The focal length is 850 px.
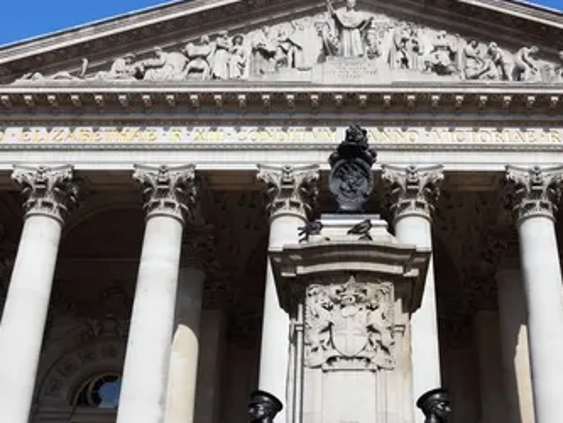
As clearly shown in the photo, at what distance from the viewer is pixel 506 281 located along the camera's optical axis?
25588 millimetres

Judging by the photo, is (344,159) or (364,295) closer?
(364,295)

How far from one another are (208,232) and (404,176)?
6547 mm

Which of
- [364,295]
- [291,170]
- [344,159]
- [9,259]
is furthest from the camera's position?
[9,259]

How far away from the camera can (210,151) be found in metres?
24.1

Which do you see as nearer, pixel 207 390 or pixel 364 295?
pixel 364 295

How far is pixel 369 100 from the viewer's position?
78.7 ft

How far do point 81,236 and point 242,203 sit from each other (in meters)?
6.11

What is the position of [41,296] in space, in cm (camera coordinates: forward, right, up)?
(2253, -616, -221)

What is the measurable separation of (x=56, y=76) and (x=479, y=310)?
15158 millimetres

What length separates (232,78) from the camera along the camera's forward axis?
81.8ft

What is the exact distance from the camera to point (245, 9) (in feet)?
86.3

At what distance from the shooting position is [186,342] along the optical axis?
967 inches

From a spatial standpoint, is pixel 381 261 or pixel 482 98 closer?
pixel 381 261

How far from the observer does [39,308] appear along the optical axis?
22.4 m

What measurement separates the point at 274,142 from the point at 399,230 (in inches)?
173

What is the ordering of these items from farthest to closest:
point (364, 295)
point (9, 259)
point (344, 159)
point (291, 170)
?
point (9, 259)
point (291, 170)
point (344, 159)
point (364, 295)

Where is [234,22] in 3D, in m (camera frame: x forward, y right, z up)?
(26.40, -1.40, 5.69)

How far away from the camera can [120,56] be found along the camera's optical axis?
25.9 m

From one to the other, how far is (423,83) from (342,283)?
1536cm

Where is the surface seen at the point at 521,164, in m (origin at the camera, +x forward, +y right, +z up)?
(23.13, 6.60, 1.29)

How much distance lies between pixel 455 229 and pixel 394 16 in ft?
24.1

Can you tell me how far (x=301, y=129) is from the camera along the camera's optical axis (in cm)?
2418
